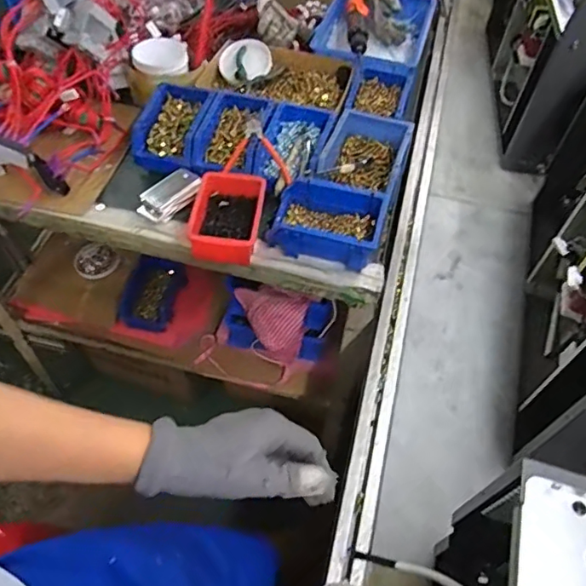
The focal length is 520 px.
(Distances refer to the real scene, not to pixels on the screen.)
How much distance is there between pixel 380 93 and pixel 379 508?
0.710 m

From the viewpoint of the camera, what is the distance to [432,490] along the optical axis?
618mm

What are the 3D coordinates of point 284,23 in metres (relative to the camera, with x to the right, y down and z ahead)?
(-0.016, -0.545, 1.047)

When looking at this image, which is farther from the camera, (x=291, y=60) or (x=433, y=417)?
(x=291, y=60)

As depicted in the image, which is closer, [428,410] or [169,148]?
[428,410]

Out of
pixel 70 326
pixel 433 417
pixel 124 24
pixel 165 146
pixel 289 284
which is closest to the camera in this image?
pixel 433 417

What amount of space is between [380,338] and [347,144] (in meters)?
0.361

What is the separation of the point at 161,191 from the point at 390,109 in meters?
0.430

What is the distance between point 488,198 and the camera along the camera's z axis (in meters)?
0.894

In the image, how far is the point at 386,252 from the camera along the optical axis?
0.817 m

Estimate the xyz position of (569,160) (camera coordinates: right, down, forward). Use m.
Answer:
(0.425, -0.203, 0.796)

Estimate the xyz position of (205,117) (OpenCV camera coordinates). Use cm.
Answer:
(-14.6, -29.4, 86.5)

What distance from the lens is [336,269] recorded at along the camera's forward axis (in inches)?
30.15

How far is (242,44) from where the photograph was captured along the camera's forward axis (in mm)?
995

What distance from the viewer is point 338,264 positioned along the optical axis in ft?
2.511

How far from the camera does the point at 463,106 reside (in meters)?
1.057

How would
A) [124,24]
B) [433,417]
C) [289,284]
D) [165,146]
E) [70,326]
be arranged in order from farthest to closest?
1. [70,326]
2. [124,24]
3. [165,146]
4. [289,284]
5. [433,417]

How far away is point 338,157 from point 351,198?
4.81 inches

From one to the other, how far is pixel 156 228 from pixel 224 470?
51.0cm

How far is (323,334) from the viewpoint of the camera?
38.81 inches

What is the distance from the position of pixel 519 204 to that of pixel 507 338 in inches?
10.98

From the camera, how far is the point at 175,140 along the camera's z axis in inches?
34.59
